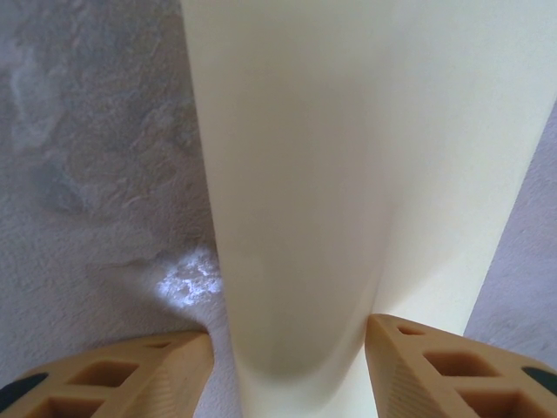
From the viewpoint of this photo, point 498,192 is 9 centimeters away.
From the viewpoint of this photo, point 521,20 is 7 centimeters away.
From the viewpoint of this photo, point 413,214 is 8 centimeters away.
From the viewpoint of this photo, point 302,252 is 8 centimeters away.
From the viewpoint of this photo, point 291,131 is 6 centimeters away.
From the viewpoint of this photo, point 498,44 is 7 centimeters away.
